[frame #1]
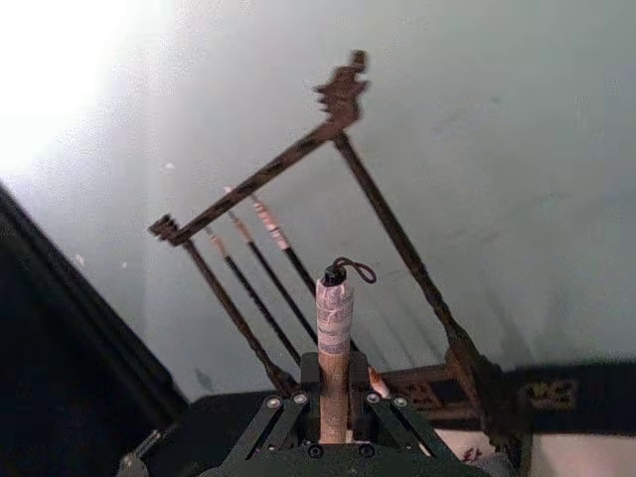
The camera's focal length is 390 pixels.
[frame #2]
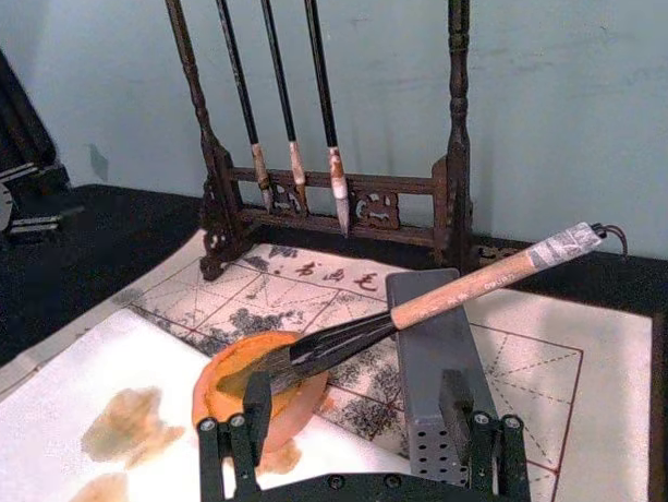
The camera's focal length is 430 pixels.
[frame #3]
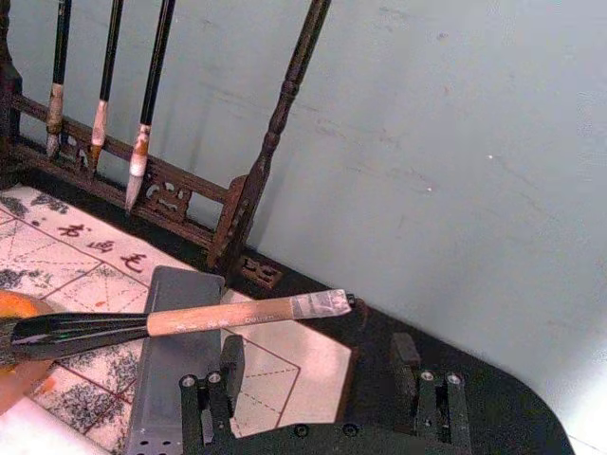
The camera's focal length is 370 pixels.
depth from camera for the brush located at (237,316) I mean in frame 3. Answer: Approx. 8.2 inches
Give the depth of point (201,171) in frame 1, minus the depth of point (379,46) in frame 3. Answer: 8.8 inches
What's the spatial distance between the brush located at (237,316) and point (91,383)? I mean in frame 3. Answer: Approx. 4.7 inches
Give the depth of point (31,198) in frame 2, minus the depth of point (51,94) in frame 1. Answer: 8.2 inches
